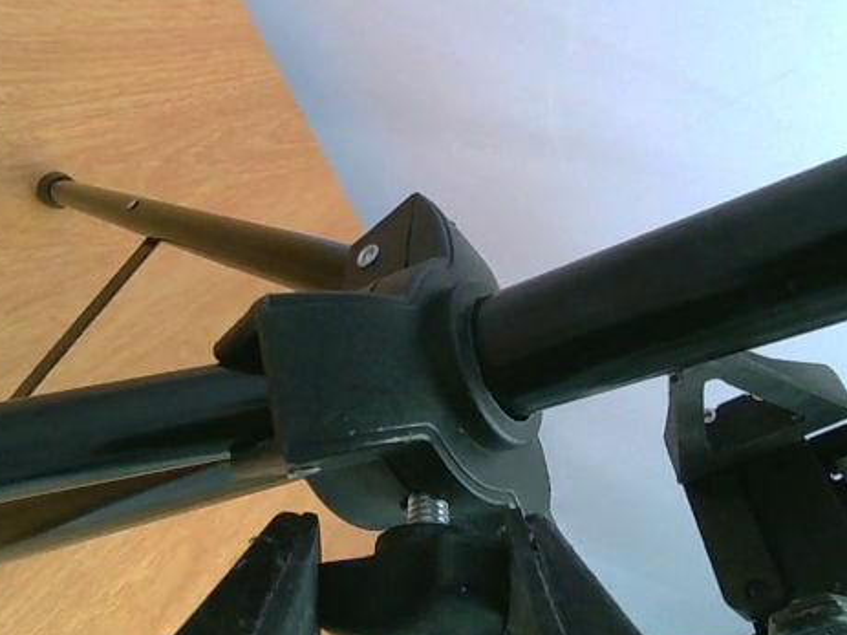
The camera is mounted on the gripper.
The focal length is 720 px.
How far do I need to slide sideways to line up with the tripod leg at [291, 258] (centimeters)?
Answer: Left by 3.1 centimeters
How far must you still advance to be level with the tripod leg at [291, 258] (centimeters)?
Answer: 9.7 centimeters
